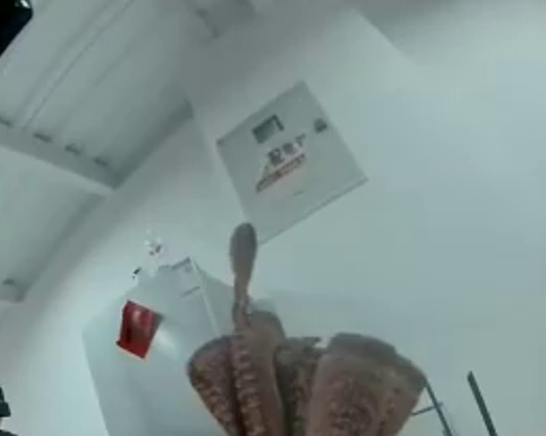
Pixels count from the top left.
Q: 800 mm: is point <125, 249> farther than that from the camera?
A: yes
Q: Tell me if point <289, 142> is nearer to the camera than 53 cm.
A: no
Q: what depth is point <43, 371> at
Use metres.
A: about 2.112 m
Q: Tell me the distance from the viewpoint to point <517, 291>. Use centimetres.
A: about 79.0 cm
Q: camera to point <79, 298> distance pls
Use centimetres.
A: about 205.9 cm
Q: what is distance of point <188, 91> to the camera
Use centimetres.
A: about 174.4 cm
